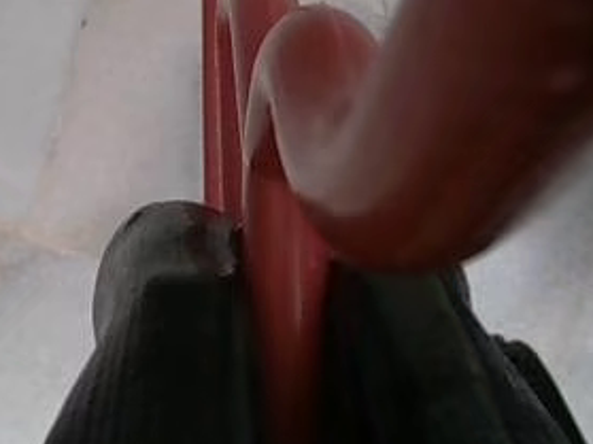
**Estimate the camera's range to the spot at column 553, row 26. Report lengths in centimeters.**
7.5 centimeters

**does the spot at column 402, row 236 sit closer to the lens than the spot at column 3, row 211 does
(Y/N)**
Y

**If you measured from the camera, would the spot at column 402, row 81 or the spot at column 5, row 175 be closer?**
the spot at column 402, row 81

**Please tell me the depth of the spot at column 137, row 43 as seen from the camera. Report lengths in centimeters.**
63.1 centimeters

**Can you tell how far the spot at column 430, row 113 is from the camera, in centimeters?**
8.5 centimeters

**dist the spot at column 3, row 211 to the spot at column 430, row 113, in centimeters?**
61.0 centimeters

